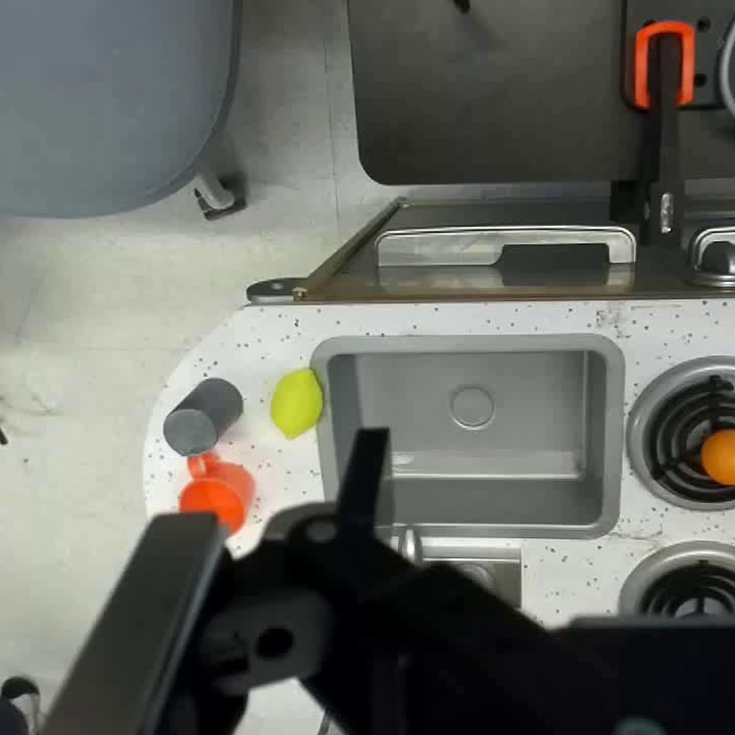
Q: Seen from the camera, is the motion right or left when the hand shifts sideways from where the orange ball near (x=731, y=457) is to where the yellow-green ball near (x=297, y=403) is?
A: left
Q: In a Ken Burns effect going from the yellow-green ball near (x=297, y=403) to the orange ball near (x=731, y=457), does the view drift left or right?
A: right
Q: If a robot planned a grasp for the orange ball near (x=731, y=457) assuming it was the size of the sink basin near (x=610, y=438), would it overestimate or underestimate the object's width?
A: overestimate
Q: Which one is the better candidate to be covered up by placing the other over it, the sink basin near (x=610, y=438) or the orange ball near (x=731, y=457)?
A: the orange ball
